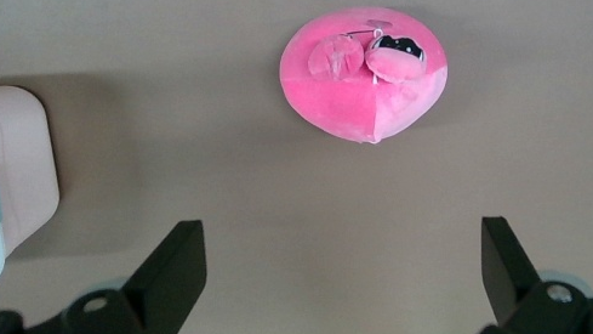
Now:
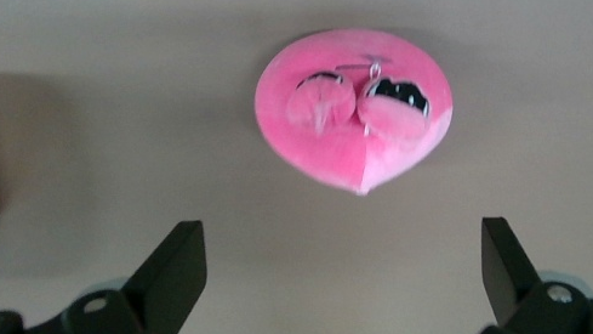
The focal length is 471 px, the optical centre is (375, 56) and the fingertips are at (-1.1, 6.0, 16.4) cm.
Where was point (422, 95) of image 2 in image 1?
[418, 46]
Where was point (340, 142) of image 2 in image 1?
[353, 91]
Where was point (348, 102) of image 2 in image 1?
[358, 52]
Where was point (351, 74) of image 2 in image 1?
[358, 36]
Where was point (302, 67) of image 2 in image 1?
[318, 36]
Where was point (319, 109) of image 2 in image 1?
[335, 56]
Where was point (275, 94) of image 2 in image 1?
[297, 60]
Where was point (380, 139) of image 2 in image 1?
[386, 85]
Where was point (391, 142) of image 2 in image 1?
[395, 89]
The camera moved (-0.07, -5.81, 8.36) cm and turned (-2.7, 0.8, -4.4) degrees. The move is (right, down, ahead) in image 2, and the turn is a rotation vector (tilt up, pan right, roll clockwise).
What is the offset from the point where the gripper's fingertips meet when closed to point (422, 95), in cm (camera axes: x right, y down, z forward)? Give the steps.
Match in image 1: (418, 46)
Lens distortion: small
Without the rotation = (418, 46) rotated by (2.7, -0.8, 4.4) degrees = (413, 27)
Disparity in y = 27 - 95 = -68 px
Pixels from centre = 27 - 56 = -29 px
Depth = (focal length * move down - pixels from centre * move ahead) / disparity = (471 * (-5.81) - (-29) * 8.36) / (-68) = (-2736.51 - (-242.44)) / (-68) = -2494.07 / (-68) = 36.7 cm
Right of the camera = (x - centre x) * depth / focal length = (422 - 375) * 36.7 / 471 = 3.7 cm
Down from the camera = (y - centre y) * depth / focal length = (95 - 56) * 36.7 / 471 = 3.0 cm
Offset = (right, down, depth) - fingertips = (3.7, 3.0, 36.7) - (-1.1, 6.0, 16.4) = (4.8, -3.0, 20.3) cm
Between the fingers? no
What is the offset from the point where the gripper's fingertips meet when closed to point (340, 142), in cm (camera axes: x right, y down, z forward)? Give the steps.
Match in image 1: (353, 91)
Lens distortion: small
Without the rotation = (353, 91) rotated by (2.7, -0.8, 4.4) degrees = (345, 67)
Disparity in y = 67 - 142 = -75 px
Pixels from centre = 67 - 56 = 11 px
Depth = (focal length * move down - pixels from centre * move ahead) / disparity = (471 * (-5.81) - 11 * 8.36) / (-75) = (-2736.51 - 91.96) / (-75) = -2828.47 / (-75) = 37.7 cm
Right of the camera = (x - centre x) * depth / focal length = (340 - 375) * 37.7 / 471 = -2.8 cm
Down from the camera = (y - centre y) * depth / focal length = (142 - 56) * 37.7 / 471 = 6.9 cm
Offset = (right, down, depth) - fingertips = (-2.8, 6.9, 37.7) - (-1.1, 6.0, 16.4) = (-1.7, 0.9, 21.3) cm
Between the fingers? no
